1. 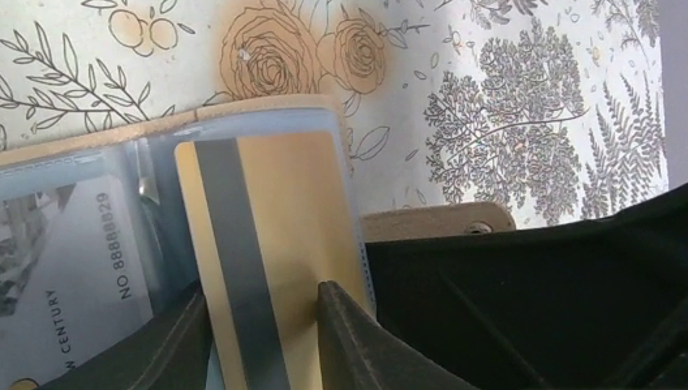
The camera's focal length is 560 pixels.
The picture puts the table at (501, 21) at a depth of 10.8 inches.
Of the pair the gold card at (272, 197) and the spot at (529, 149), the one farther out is the spot at (529, 149).
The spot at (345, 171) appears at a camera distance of 6.5 inches.
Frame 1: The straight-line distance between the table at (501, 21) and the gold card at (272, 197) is 7.0 inches.
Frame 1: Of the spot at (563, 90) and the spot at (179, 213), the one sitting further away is the spot at (563, 90).
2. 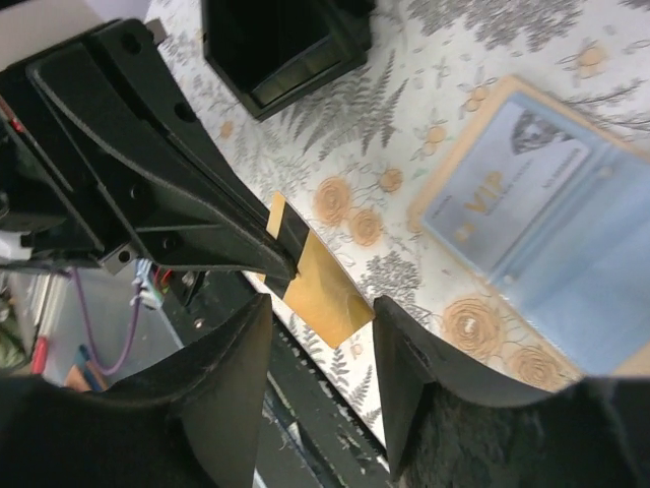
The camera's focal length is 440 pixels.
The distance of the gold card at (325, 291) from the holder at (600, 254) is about 5.8 inches.
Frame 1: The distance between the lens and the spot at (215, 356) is 5.2 inches.
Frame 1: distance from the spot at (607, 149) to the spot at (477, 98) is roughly 5.8 inches
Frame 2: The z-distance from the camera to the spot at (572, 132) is 9.2 inches.
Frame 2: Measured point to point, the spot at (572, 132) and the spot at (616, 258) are 2.8 inches apart.
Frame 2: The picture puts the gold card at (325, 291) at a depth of 7.1 inches.
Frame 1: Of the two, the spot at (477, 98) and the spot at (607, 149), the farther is the spot at (607, 149).
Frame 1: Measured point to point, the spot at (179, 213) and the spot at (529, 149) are 8.0 inches apart.
